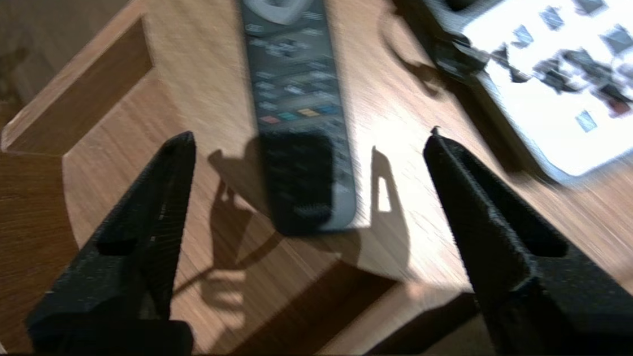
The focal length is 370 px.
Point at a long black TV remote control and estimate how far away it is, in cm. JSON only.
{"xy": [292, 69], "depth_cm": 19.5}
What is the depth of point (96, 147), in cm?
34.7
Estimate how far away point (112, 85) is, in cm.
32.1
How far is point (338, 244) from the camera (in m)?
0.199
